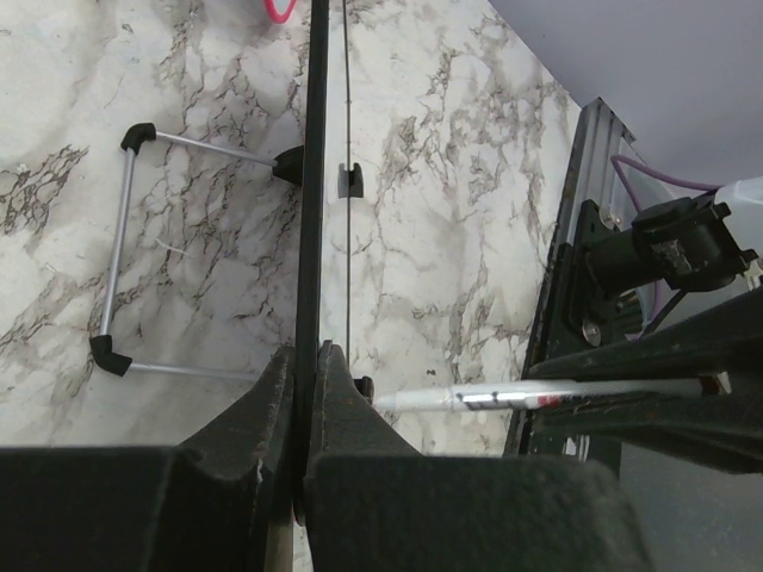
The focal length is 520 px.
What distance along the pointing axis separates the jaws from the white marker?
0.9 centimetres
